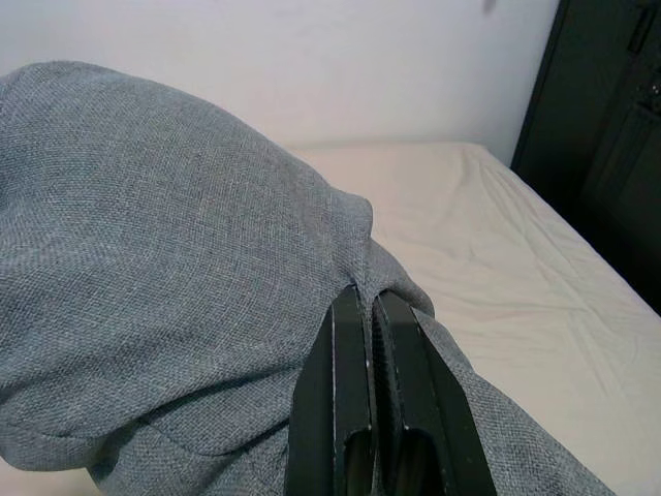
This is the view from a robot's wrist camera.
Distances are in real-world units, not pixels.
how far apart the point at <239, 273> and the point at <328, 193> Best guess: 4.8 centimeters.
how far apart the point at <75, 406> and the point at <614, 196> Best guess: 92.3 centimeters.
how far apart the point at <114, 74> and the point at <396, 417> Best guess: 13.7 centimeters.
How much distance separates the camera from the point at <239, 273>? About 10.7 centimeters.
